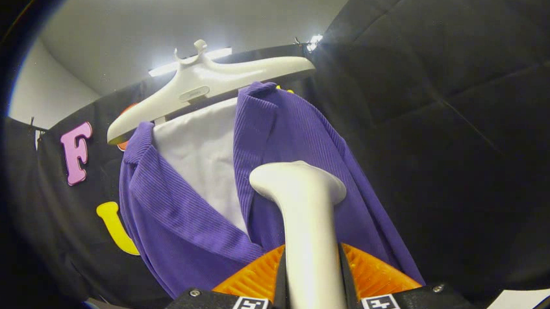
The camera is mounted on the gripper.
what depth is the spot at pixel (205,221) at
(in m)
About 0.227 metres.
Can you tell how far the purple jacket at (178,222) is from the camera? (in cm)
About 22.1 centimetres.
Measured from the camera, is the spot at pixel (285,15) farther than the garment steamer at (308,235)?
Yep.
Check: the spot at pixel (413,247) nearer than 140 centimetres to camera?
Yep.
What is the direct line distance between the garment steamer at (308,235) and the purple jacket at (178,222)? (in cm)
About 17.4 centimetres.
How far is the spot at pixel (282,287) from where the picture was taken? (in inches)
About 3.3 inches.
